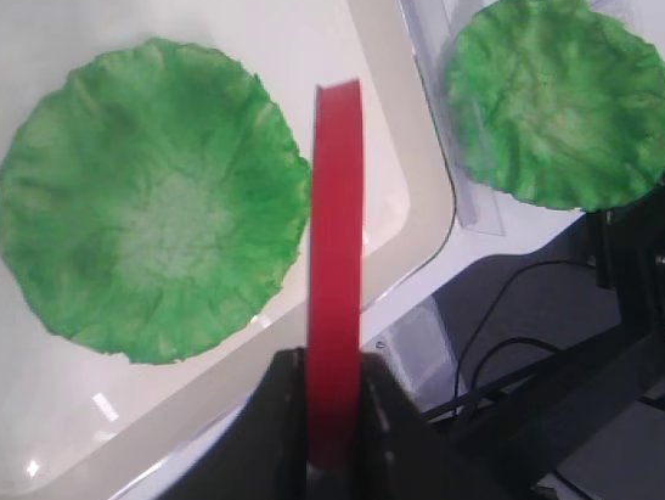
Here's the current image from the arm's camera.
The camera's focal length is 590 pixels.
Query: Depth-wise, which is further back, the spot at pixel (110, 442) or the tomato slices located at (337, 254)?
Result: spot at pixel (110, 442)
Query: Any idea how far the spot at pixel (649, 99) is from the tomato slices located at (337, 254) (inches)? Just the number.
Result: 9.0
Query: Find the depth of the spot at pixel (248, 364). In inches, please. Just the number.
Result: 10.7
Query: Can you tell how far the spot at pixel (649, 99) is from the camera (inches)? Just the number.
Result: 10.4
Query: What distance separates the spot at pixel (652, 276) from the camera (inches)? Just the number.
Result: 18.1
